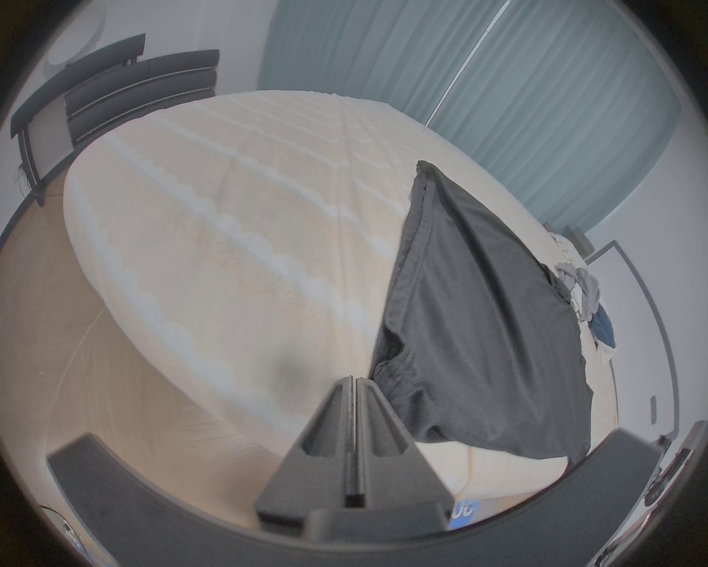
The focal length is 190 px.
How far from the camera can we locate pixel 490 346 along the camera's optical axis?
151 millimetres

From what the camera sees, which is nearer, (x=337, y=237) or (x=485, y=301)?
(x=337, y=237)

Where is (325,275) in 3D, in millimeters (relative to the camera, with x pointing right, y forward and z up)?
(-19, 131, 5)

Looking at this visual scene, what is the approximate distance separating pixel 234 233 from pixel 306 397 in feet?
0.380

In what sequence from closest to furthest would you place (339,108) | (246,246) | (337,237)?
(246,246) < (337,237) < (339,108)

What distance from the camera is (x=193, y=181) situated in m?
0.125

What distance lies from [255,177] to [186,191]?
0.064 m

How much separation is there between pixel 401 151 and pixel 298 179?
0.950ft

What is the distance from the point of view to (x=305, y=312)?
0.113 m

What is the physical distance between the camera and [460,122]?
3.333 feet

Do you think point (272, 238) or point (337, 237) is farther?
point (337, 237)

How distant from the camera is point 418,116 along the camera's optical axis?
3.662ft

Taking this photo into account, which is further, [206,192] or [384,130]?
[384,130]

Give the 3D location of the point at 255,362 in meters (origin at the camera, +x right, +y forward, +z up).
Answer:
(-0.052, 0.091, -0.042)

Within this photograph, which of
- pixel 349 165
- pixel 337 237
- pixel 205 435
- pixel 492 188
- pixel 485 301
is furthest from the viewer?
pixel 492 188

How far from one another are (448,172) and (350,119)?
27.5 centimetres

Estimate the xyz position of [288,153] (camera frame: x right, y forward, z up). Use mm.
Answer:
(-76, 195, 156)

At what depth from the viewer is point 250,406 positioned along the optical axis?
0.083 metres

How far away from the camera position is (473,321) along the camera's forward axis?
156 mm

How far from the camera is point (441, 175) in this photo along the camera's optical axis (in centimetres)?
29.6

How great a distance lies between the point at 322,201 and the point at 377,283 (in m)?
0.093

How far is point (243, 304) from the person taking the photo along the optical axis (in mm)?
101

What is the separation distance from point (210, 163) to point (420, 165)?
32.5 cm
